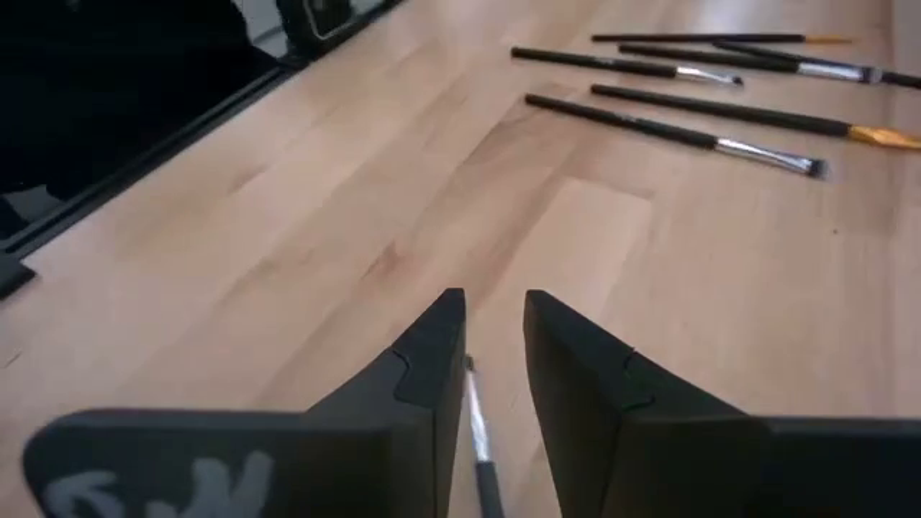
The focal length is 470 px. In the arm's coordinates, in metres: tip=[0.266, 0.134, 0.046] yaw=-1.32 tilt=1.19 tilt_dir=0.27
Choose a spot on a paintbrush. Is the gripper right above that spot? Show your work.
Paintbrush: pixel (808, 166)
Spot straight below the gripper: (499, 448)
Gap right in the image ≈ 0.156 m
Gap up in the image ≈ 0.126 m
Image right, in the arm's axes = (cos(yaw), sin(yaw)) = (cos(-1.32), sin(-1.32)) = (0.248, -0.969)
Image up, in the arm's axes = (-sin(yaw), cos(yaw)) = (0.969, 0.248)
Move = gap right * image right + gap up * image up = 0.156 * (0.248, -0.969) + 0.126 * (0.969, 0.248) = (0.161, -0.120) m
Target = tip + move = (0.266, 0.134) + (0.161, -0.120) = (0.427, 0.014) m
Length of the move = sqrt(0.161^2 + (-0.120)^2) = 0.201 m
Lined up (within 0.02 m)? 0.201 >= 0.02, so no
